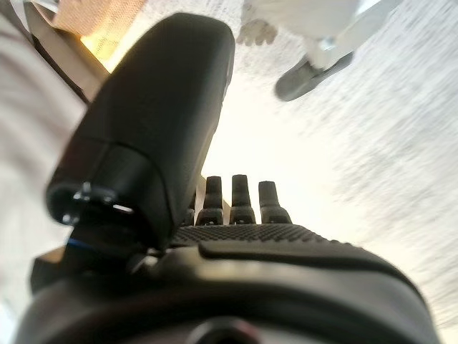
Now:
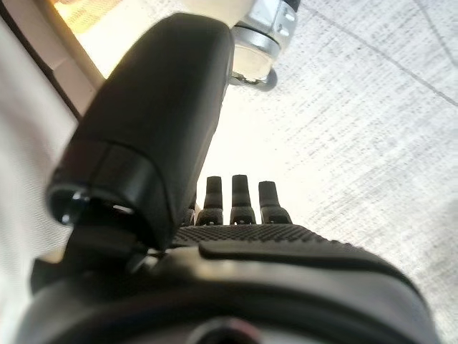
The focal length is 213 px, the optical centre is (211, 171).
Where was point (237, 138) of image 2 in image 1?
[246, 118]
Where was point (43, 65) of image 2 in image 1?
[74, 87]
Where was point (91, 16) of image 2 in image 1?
[112, 42]
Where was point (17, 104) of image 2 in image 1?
[56, 117]
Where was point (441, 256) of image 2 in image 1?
out of view
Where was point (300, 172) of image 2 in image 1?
[316, 140]
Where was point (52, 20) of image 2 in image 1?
[79, 51]
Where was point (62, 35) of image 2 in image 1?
[88, 61]
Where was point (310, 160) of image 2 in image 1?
[325, 125]
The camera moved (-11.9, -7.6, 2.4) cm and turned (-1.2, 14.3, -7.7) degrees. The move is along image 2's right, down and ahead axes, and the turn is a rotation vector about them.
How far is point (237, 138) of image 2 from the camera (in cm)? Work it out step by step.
In image 1: (246, 118)
Lens distortion: small
Without the rotation = (246, 118) rotated by (1.2, -14.3, 7.7) degrees = (200, 116)
Shift in x = 200 - 237 = -37 px
Pixels from centre = 200 - 211 = -11 px
Depth = (focal length * move right - pixels from centre * move ahead) / shift = (213 * (-11.9) - (-11) * 2.4) / (-37) = (-2534.7 - (-26.4)) / (-37) = -2508.3 / (-37) = 67.8 cm
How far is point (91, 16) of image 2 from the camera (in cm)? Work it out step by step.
In image 1: (112, 42)
Lens distortion: small
Without the rotation = (112, 42) rotated by (1.2, -14.3, 7.7) degrees = (59, -4)
Shift in x = 59 - 91 = -32 px
Pixels from centre = 59 - 211 = -152 px
Depth = (focal length * move right - pixels from centre * move ahead) / shift = (213 * (-11.9) - (-152) * 2.4) / (-32) = (-2534.7 - (-364.8)) / (-32) = -2169.9 / (-32) = 67.8 cm
